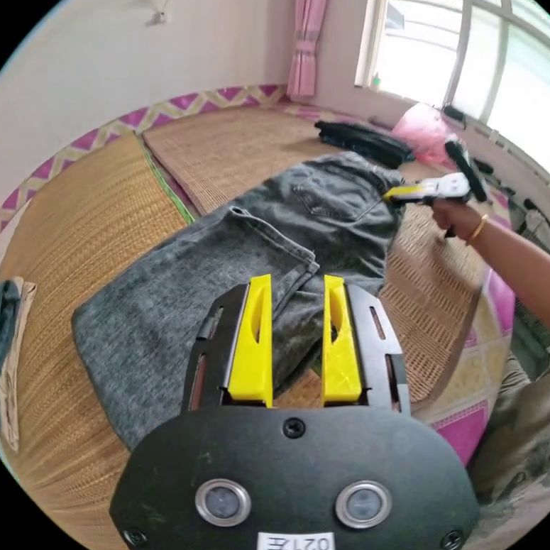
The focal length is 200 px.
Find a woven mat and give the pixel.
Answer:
(84, 212)

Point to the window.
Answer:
[496, 70]

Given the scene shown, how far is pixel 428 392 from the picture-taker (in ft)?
0.475

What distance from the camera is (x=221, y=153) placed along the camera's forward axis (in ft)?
1.694

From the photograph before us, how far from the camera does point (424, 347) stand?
0.574ft

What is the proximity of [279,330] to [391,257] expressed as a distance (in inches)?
7.68

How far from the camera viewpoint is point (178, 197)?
1.170ft

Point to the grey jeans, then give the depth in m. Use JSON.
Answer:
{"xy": [240, 262], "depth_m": 0.249}

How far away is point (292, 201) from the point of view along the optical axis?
33.0 centimetres

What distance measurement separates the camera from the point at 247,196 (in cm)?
34.3

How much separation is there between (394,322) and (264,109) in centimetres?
154.7

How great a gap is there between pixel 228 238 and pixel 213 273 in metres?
0.062

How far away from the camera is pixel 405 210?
32.9 cm

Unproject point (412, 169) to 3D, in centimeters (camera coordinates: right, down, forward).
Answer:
(42.5, -33.8, 47.7)

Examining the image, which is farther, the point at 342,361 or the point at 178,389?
the point at 178,389

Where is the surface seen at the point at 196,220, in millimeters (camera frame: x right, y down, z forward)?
(-127, -87, 304)

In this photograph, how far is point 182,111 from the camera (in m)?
1.086

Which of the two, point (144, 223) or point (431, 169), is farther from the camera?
point (431, 169)

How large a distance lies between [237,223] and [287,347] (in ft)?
0.614

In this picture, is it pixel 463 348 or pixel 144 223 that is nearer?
pixel 463 348
